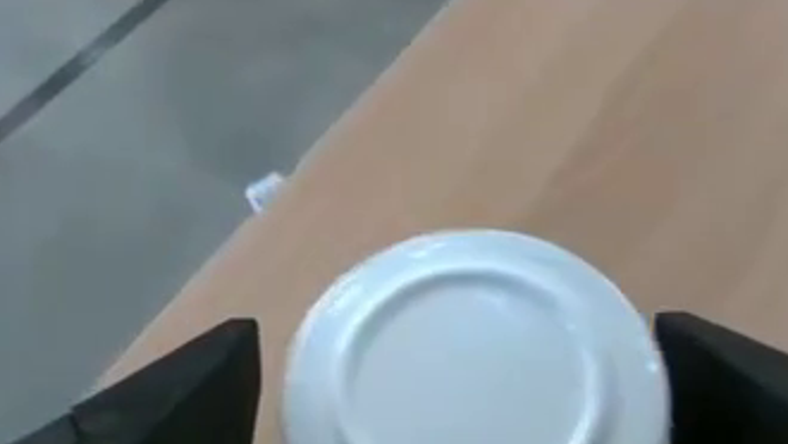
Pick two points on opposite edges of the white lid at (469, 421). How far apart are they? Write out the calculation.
Real span ≈ 4.3 cm
Endpoints: (282, 421), (667, 421)
Apparent span = 667 − 282 = 385 px
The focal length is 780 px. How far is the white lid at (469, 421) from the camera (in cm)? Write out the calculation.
Distance from the camera = focal length × real span ÷ apparent span = 780 × 4.3 ÷ 385 = 8.7 cm
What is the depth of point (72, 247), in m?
1.604
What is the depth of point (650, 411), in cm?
8.5
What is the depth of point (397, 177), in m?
0.254
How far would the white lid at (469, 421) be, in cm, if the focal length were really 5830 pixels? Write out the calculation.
Distance from the camera = focal length × real span ÷ apparent span = 5830 × 4.3 ÷ 385 = 65.1 cm
